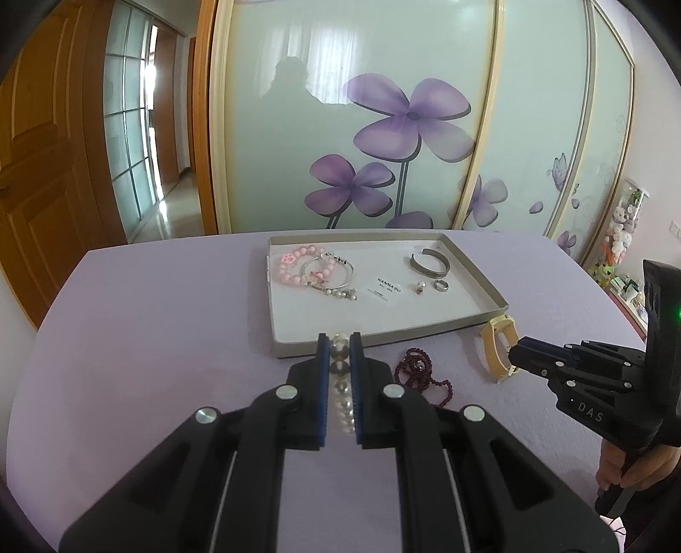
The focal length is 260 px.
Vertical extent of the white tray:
1.1 inches
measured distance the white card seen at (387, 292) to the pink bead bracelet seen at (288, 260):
5.5 inches
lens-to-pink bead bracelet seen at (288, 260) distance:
13.9 inches
